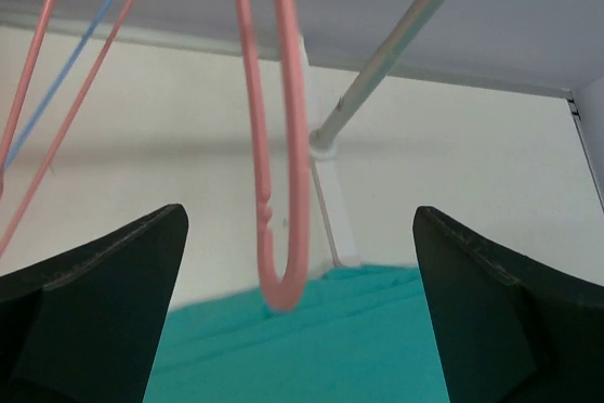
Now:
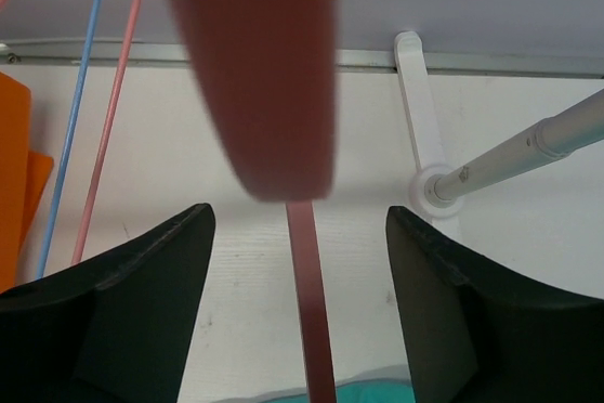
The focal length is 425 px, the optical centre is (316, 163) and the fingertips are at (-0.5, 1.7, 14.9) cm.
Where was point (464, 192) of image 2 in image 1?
[337, 140]
